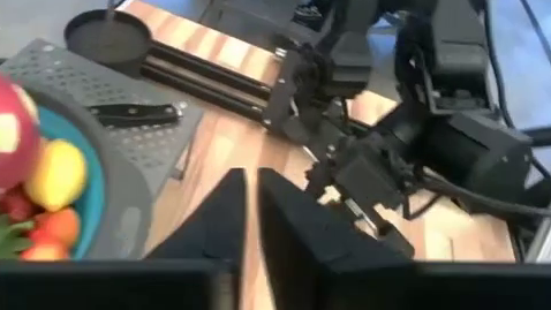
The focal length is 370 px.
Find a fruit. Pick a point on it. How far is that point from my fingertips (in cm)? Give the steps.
Where the fingertips would meet: pixel (257, 184), depth ≈ 11.0 cm
Fruit: pixel (54, 184), depth ≈ 23.7 cm
Forward = object depth - fingertip depth = 23.7 - 11.0 = 12.7 cm
Right of the fingertips ≈ -11.7 cm
Down from the fingertips ≈ 2.3 cm
Straight-line distance = √(forward² + right² + down²) = √(12.7² + (-11.7)² + 2.3²) = 17.4 cm
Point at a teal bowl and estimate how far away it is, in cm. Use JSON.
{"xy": [57, 127], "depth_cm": 27.9}
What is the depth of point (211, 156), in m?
0.548
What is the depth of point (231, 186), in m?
0.090
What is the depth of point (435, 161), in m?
0.340
